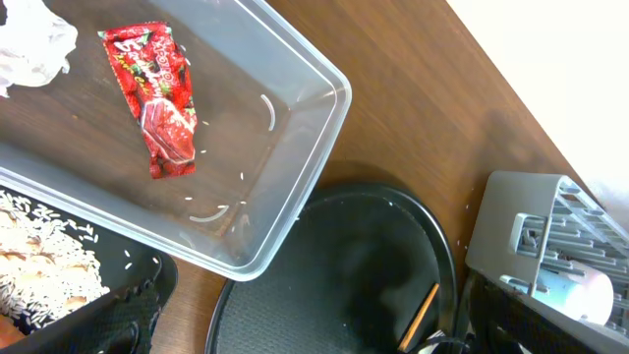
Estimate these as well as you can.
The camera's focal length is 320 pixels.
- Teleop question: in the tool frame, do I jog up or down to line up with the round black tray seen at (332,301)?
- down
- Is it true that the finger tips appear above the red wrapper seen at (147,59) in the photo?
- no
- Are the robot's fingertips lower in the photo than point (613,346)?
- no
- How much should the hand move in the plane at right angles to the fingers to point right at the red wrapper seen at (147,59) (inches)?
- left: 5.6in, up: 1.7in
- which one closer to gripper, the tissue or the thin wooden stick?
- the tissue
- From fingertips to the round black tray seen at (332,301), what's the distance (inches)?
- 12.3in
